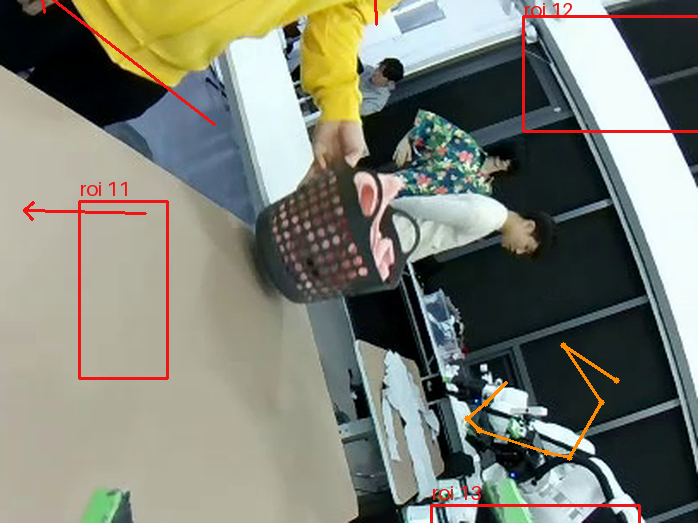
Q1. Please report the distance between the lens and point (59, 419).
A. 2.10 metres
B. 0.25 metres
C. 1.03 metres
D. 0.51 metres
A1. D. 0.51 metres

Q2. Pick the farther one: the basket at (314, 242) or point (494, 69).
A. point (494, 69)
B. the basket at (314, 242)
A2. A. point (494, 69)

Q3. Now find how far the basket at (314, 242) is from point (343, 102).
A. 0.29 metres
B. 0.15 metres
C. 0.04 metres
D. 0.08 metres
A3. A. 0.29 metres

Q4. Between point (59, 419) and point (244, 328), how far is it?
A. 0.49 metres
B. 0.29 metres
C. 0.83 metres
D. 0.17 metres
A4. A. 0.49 metres

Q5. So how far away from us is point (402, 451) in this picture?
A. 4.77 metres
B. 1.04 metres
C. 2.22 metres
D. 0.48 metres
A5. C. 2.22 metres

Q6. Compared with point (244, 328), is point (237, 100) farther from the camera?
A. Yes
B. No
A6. A. Yes

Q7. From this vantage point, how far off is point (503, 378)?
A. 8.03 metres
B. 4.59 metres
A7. B. 4.59 metres

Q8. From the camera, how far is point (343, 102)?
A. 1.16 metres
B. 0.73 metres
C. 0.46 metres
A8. A. 1.16 metres

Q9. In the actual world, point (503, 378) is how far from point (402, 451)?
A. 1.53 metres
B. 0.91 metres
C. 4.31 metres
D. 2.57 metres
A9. D. 2.57 metres

